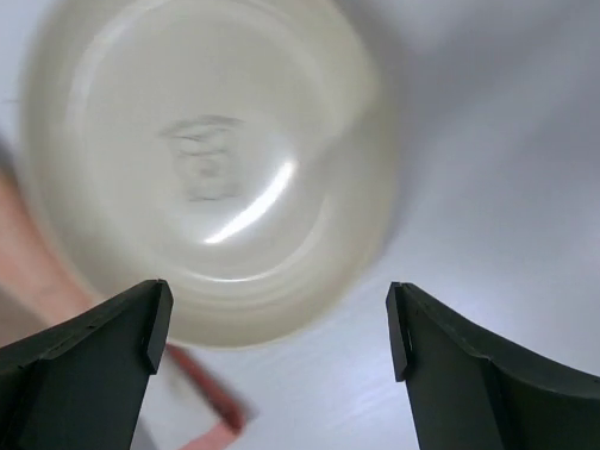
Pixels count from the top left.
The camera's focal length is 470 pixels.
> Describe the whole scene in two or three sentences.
A shiny cream-coloured round dish with a faint grey design in its middle lies on a pale surface. Two black gripper fingers reach in from the bottom corners, and blurry pinkish and reddish shapes can be seen at the lower left. The picture is somewhat blurred.
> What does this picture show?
It shows a blurry close view of a round cream dish on a light surface, with two black gripper fingers in the foreground.
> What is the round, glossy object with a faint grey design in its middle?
It is a plate or shallow dish.
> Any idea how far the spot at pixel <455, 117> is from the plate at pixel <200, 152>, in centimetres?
12.8
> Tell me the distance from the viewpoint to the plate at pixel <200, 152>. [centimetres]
24.7
